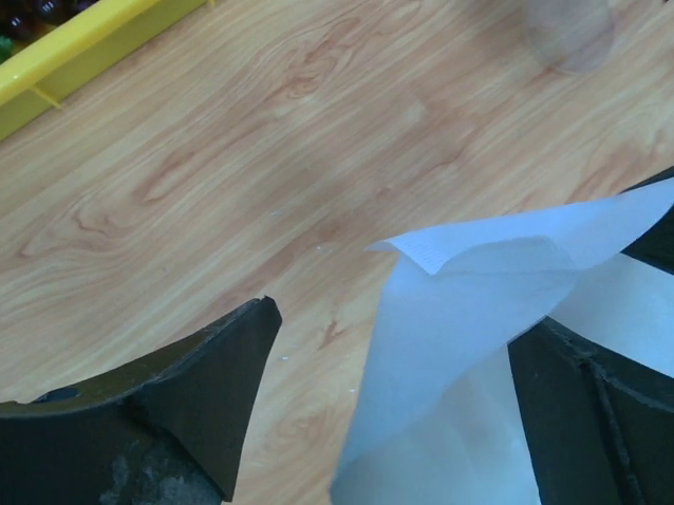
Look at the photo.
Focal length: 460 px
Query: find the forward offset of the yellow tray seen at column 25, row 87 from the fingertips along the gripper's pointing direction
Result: 154 mm.
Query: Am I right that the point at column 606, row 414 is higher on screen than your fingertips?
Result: No.
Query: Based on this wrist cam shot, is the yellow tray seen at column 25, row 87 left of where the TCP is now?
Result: Yes.
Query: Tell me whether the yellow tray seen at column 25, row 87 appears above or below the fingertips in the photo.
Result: Above.
